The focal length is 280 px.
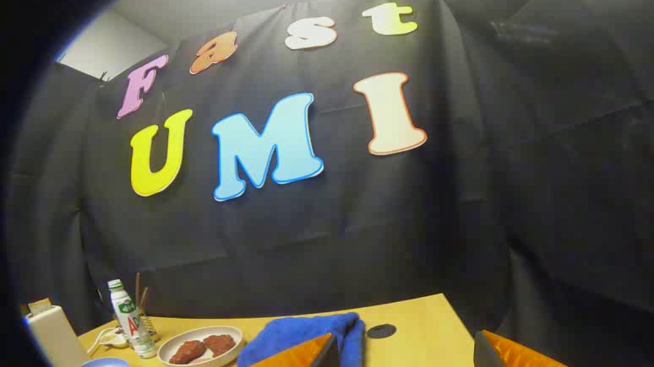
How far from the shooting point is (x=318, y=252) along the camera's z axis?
27.25 inches

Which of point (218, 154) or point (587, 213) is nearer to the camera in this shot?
point (587, 213)

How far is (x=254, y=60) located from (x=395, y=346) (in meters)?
1.016

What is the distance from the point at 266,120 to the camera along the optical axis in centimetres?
79.4

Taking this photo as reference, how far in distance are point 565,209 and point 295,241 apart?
648mm

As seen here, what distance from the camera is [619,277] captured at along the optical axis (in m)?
0.243

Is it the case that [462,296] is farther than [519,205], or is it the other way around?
[462,296]

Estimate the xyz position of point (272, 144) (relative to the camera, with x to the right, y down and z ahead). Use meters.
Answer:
(-0.158, -0.128, 0.772)

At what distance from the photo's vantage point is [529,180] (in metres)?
0.505

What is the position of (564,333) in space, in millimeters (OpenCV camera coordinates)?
(512, 375, 350)

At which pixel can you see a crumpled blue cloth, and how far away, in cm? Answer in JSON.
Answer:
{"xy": [307, 328], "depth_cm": 34.7}

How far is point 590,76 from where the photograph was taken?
1.051 feet

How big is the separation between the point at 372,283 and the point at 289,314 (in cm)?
25.4

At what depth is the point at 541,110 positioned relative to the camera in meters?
0.464

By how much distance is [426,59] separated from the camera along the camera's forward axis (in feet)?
2.499

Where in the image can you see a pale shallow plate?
[200, 362]

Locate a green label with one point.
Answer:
(131, 316)

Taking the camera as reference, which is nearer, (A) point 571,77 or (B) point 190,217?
(A) point 571,77

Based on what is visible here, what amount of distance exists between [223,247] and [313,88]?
22.79 inches

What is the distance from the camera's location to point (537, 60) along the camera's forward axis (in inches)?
17.89
